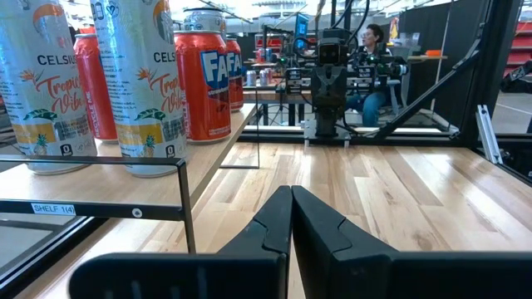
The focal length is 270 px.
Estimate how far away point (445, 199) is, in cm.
46.6
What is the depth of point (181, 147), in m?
0.239
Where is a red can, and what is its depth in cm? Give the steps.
Pixel: (86, 46)
Endpoints: (83, 34), (105, 141)
Size in pixels = √((105 − 83)² + (141 − 34)²) = 109 px
True size ≈ 11.8 cm
Distance from the camera = focal length × true size / size in pixels = 270 × 11.8 / 109 = 29.2 cm
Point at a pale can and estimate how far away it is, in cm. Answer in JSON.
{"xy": [131, 22], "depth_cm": 18.8}
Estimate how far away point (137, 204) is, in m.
0.191
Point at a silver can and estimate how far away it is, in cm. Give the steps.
Pixel: (204, 19)
Endpoints: (184, 24), (225, 24)
Size in pixels = 225 − 184 = 41 px
True size ≈ 5.3 cm
Distance from the camera = focal length × true size / size in pixels = 270 × 5.3 / 41 = 34.9 cm
